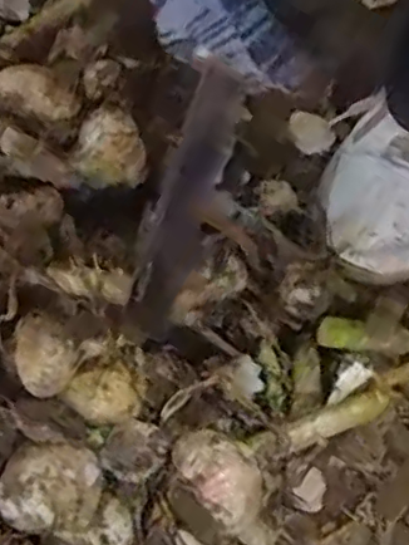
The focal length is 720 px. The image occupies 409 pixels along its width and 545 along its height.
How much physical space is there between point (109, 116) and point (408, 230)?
19.8 centimetres

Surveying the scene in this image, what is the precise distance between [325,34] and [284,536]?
0.945 feet

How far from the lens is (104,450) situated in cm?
41.2

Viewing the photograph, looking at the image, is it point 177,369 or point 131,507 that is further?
point 177,369

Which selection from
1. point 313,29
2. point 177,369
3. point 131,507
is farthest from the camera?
point 177,369

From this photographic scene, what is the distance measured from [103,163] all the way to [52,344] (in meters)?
0.113

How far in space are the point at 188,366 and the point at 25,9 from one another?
282mm

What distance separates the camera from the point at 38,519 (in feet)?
1.177

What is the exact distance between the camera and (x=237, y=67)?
12.32 inches

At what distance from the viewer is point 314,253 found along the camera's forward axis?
47.0 cm

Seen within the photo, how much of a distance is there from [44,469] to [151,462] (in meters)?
0.072

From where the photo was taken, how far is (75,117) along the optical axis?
1.433 feet

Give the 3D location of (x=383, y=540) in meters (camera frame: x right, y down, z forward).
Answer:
(0.106, 0.162, 0.450)

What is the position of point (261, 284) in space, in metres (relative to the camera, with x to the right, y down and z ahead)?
(0.036, 0.008, 0.473)

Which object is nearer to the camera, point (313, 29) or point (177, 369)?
point (313, 29)

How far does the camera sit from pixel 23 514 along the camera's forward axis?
361 mm

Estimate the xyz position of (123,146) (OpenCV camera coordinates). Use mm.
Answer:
(-48, -73, 420)

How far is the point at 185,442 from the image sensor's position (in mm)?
410

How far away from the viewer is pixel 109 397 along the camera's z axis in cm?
40.1

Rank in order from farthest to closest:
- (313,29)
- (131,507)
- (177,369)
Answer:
(177,369) → (131,507) → (313,29)

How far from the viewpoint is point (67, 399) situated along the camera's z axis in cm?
40.0

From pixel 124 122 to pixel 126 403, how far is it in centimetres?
16.5
